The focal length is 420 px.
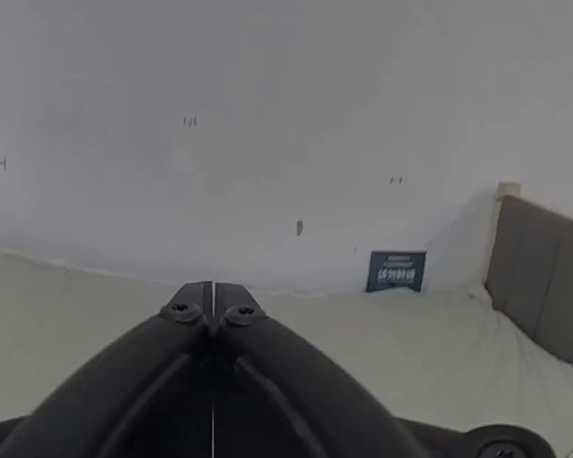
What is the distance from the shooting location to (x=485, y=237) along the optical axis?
1.267m

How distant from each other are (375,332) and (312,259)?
1.106ft

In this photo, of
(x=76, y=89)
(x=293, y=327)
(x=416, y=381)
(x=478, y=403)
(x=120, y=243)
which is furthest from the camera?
(x=120, y=243)

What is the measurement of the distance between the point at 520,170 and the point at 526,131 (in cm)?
12.2

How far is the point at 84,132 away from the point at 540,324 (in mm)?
1335

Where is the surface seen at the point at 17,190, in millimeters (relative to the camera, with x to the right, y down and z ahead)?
(-871, -82, 1193)

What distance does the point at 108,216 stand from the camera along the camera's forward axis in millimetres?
1219

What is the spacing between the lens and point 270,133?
1163 mm

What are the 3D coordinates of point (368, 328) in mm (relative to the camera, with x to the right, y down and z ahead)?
(203, 249, 1030)

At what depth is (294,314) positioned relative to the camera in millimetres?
1088

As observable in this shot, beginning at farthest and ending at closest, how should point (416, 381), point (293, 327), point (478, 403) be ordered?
point (293, 327)
point (416, 381)
point (478, 403)

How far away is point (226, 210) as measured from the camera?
1.220 m

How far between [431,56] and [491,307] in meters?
0.724

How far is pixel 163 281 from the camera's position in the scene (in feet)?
4.179

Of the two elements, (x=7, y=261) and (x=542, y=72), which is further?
(x=542, y=72)

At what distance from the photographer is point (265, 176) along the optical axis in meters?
1.197

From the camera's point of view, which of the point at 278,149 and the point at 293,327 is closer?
the point at 293,327

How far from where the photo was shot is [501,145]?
1195 millimetres

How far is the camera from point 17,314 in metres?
0.816

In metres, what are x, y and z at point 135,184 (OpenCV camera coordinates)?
(-0.445, -0.122, 1.193)

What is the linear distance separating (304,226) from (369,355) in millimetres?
461

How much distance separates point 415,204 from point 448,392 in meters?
0.617
